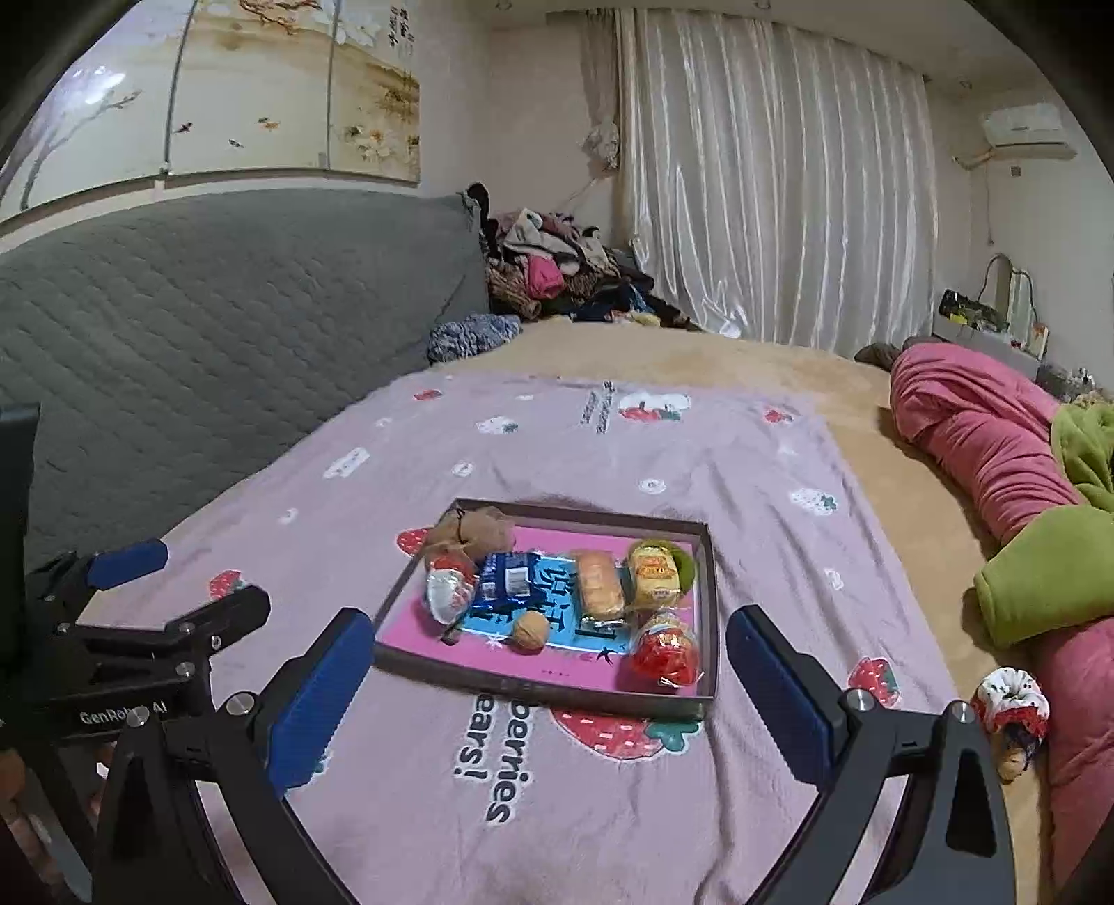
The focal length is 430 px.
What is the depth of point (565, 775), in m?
0.26
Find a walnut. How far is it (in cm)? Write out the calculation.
Position in the image: (531, 631)
Opposite edges: (525, 652), (536, 610)
Apparent size = √((536 − 525)² + (652 − 610)²) = 43 px
Physical size ≈ 3.8 cm
Depth = focal length × physical size ÷ apparent size = 430 × 3.8 ÷ 43 = 38.0 cm
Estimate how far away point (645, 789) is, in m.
0.24
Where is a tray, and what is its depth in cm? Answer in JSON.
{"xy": [530, 686], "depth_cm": 30.7}
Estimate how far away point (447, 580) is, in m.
0.38
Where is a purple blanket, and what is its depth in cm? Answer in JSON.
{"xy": [697, 446], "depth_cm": 64.9}
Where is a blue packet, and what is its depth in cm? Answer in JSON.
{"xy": [509, 578], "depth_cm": 40.5}
